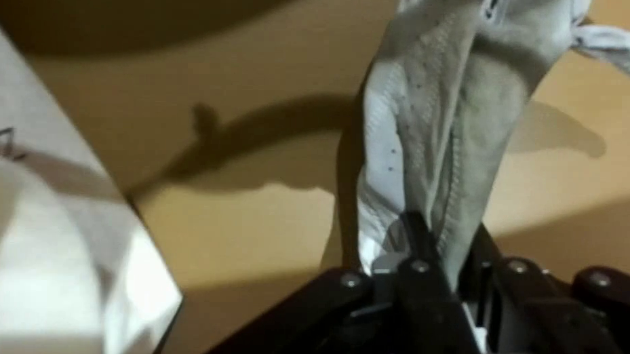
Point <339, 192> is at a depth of 22.0 centimeters.
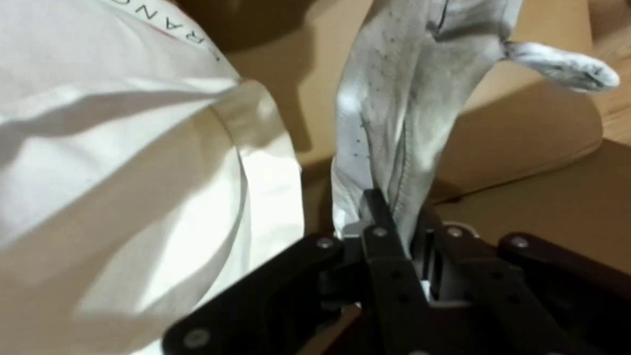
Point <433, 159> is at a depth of 14.7 centimeters.
